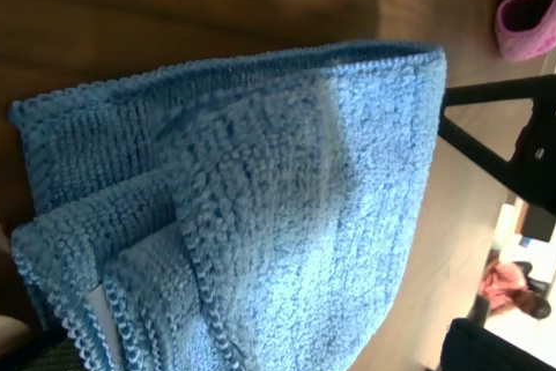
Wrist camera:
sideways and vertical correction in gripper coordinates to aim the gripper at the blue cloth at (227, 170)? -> 0.008 metres to the left, 0.042 metres up
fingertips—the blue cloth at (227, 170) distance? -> around 0.043 metres
